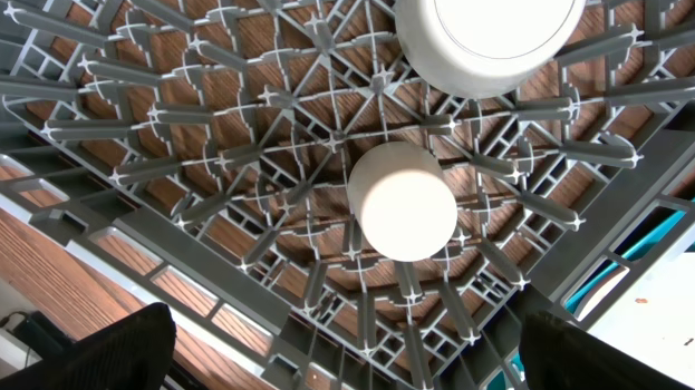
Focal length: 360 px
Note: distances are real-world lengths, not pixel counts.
Prompt: Tell me how far it is between the spot at pixel <18, 341> and the spot at pixel <446, 197>. Use a full sentence.
Response: Measured point to point, the spot at pixel <18, 341> and the spot at pixel <446, 197> are 1602 millimetres apart.

Prompt: How much farther away does the spot at pixel <293, 261> sit than the spot at pixel <141, 281>? Use a full sentence.
Response: From the camera, the spot at pixel <293, 261> is more distant than the spot at pixel <141, 281> by 81 millimetres.

Prompt: Quick one: depth of the spot at pixel <18, 341>? Use a full sentence.
Response: The spot at pixel <18, 341> appears at a camera distance of 1204 millimetres.

Prompt: Depth to the spot at pixel <11, 343>, please. Use a full sentence.
Response: From where the picture was taken, the spot at pixel <11, 343> is about 1192 millimetres away.

Prompt: How far back from the lens is the spot at pixel <128, 169>? Use a full sentence.
Response: The picture puts the spot at pixel <128, 169> at a depth of 250 millimetres.

Prompt: Give me the depth of the spot at pixel <446, 197>. Use a full sentence.
Response: From the viewpoint of this photo, the spot at pixel <446, 197> is 211 millimetres away.

Prompt: the depth at the spot at pixel <222, 125>? Use a full sentence.
Response: The distance from the camera to the spot at pixel <222, 125> is 319 millimetres.

Prompt: So how far is the spot at pixel <293, 261> from the spot at pixel <128, 169>? Use a full sentence.
Response: As the crow flies, the spot at pixel <293, 261> to the spot at pixel <128, 169> is 154 millimetres.

